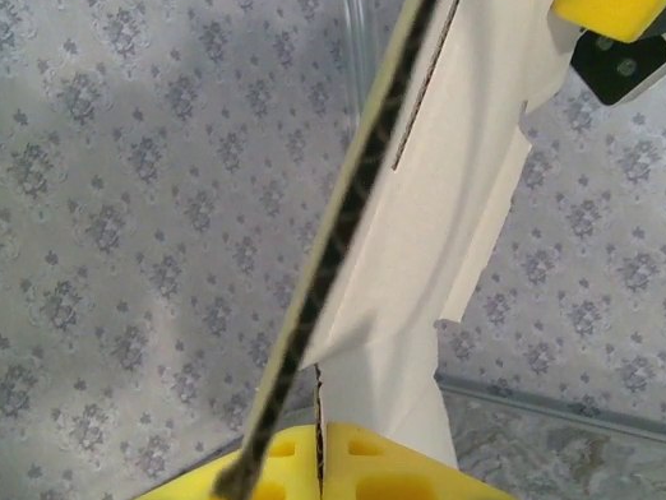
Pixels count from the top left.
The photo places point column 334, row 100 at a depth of 76.3 cm.
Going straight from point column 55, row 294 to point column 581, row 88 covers 62.0 cm.
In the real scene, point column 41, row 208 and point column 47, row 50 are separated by 14.8 cm, point to point.
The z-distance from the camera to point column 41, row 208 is 45.4 cm.
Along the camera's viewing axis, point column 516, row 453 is 54.1 cm out.
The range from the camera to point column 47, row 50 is 45.8 cm.
